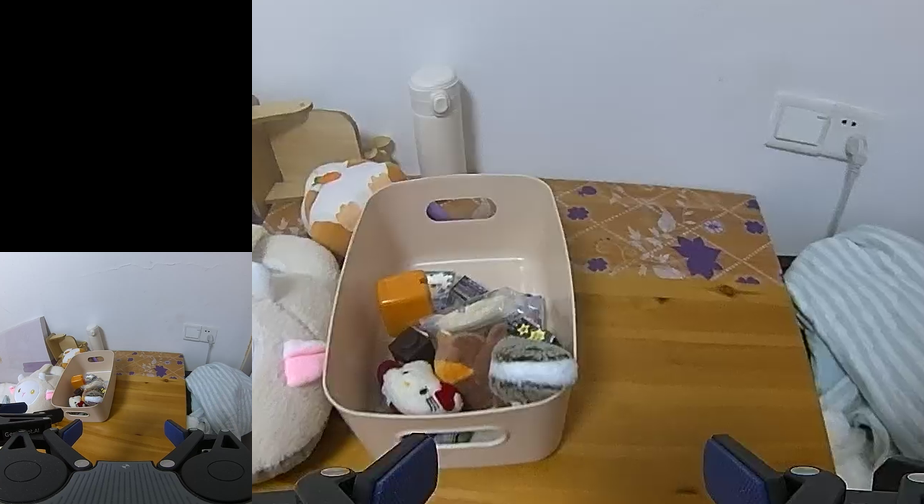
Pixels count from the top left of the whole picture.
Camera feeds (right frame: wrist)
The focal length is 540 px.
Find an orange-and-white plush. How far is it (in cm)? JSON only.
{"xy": [343, 197], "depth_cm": 58.2}
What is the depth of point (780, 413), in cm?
51.6
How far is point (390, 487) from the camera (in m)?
0.104
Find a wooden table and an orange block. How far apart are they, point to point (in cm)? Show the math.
Wooden table: pixel (645, 419), depth ≈ 51.7 cm
Orange block: pixel (405, 291), depth ≈ 50.7 cm
Difference across the image ≈ 26.7 cm
Depth difference = 51.7 − 50.7 = 1.0 cm
Distance = √(difference across the image² + depth difference²) = √(26.7² + 1.0²) = 26.7 cm
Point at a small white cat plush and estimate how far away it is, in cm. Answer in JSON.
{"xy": [415, 395], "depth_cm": 44.6}
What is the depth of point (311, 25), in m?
0.525
